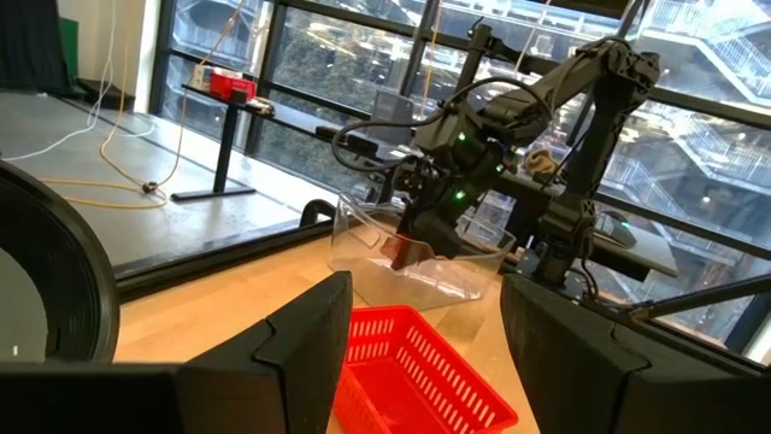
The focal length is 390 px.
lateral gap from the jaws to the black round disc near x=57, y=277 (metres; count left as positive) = 0.138
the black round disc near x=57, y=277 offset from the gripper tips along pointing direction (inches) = 1.4
